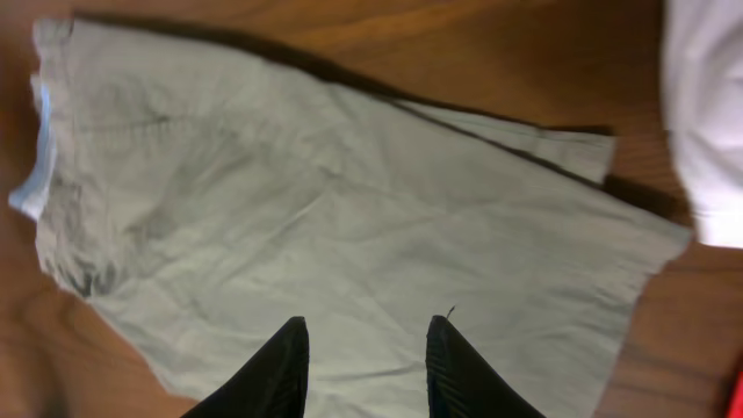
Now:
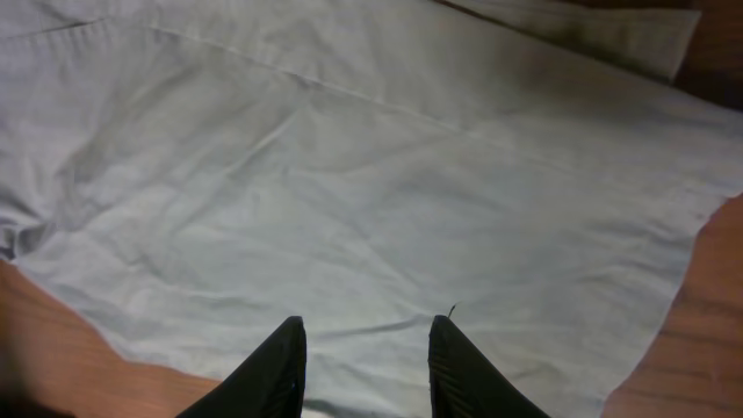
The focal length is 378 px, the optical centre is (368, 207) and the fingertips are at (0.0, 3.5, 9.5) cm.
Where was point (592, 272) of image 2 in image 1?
[552, 330]
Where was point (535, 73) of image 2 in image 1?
[504, 175]
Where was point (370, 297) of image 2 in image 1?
[376, 345]
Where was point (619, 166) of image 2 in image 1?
[568, 246]
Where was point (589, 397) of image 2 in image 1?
out of view
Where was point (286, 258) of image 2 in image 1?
[309, 309]
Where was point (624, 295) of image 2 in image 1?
[578, 350]
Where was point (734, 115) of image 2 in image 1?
[648, 213]
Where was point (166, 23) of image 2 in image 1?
[229, 124]
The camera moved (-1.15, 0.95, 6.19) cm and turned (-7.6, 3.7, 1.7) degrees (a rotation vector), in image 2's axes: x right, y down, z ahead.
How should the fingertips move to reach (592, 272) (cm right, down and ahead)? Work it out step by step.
Same point in image 1: (552, 330)
Lens distortion: small
Without the rotation = (552, 330) rotated by (7.6, -3.7, -1.7) degrees = (520, 269)
Shift in x = 520 - 592 = -72 px
Pixels from centre = 520 - 368 = 152 px
Depth = (focal length * move right - pixels from centre * move ahead) / shift = (378 * (-1.15) - 152 * 6.19) / (-72) = (-434.7 - 940.88) / (-72) = -1375.58 / (-72) = 19.1 cm
Right of the camera = (x - centre x) * depth / focal length = (592 - 368) * 19.1 / 378 = 11.3 cm
Down from the camera = (y - centre y) * depth / focal length = (272 - 207) * 19.1 / 378 = 3.3 cm
From the fingertips = (right, down, depth) - fingertips = (11.3, 3.3, 19.1) - (0.0, 3.5, 9.5) = (11.3, -0.2, 9.6) cm
Would the fingertips close on that exact spot? no
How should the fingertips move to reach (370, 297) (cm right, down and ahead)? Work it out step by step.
Same point in image 1: (376, 345)
Lens distortion: small, but the point shifts too little to triangulate reliably
Estimated depth ~ 23.6 cm
Right of the camera = (x - centre x) * depth / focal length = (370 - 368) * 23.6 / 378 = 0.1 cm
Down from the camera = (y - centre y) * depth / focal length = (297 - 207) * 23.6 / 378 = 5.6 cm
From the fingertips = (right, down, depth) - fingertips = (0.1, 5.6, 23.6) - (0.0, 3.5, 9.5) = (0.1, 2.1, 14.1) cm
Would the fingertips close on that exact spot? no
